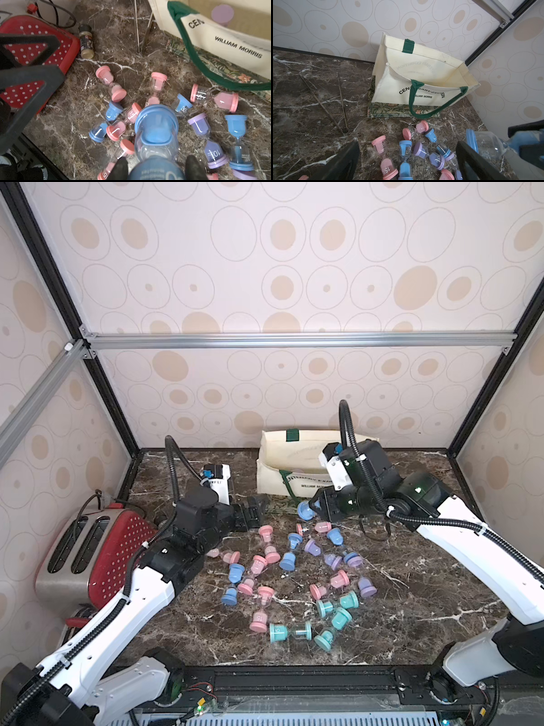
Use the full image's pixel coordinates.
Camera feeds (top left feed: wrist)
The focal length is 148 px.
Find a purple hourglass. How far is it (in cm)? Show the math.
Location: (222, 14)
Endpoints: (214, 7), (231, 19)
Span in the image = √((231 - 214)² + (19 - 7)²) = 21 px
Actual span ≈ 4.4 cm
Distance from the camera = focal length × actual span / span in the image = 148 × 4.4 / 21 = 31.0 cm
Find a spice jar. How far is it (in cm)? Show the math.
Location: (86, 40)
Endpoints: (84, 24), (88, 59)
Span in the image = √((88 - 84)² + (59 - 24)²) = 35 px
Actual span ≈ 11.3 cm
Distance from the camera = focal length × actual span / span in the image = 148 × 11.3 / 35 = 47.8 cm
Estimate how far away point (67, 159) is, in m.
0.432
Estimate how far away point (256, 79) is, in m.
0.290
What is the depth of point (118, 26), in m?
0.501
